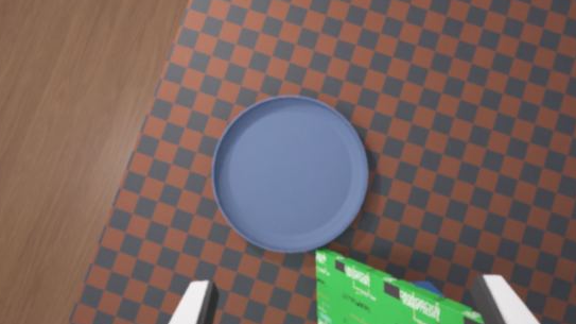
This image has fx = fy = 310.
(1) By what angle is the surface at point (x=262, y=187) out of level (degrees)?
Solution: About 0°
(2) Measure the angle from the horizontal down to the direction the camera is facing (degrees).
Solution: About 86°
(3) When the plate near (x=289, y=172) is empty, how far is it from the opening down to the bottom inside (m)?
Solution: About 0.012 metres
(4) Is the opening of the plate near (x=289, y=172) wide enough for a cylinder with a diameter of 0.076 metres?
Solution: Yep
